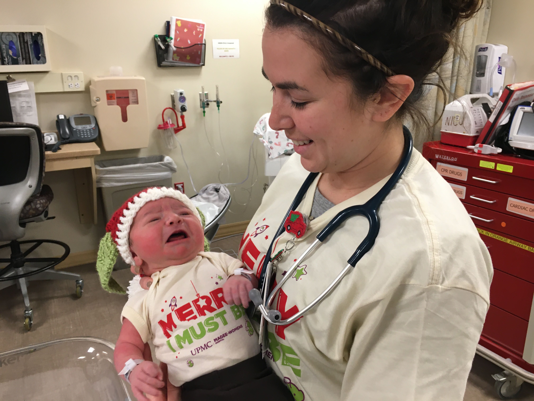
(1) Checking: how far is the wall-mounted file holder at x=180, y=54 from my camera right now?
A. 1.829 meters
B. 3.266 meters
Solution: B
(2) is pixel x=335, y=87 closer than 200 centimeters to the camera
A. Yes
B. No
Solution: A
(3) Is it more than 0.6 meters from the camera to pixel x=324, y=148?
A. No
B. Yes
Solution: B
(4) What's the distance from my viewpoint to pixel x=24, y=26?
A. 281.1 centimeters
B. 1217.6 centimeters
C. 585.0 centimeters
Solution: A
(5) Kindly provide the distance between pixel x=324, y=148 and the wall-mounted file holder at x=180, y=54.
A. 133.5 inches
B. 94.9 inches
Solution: B
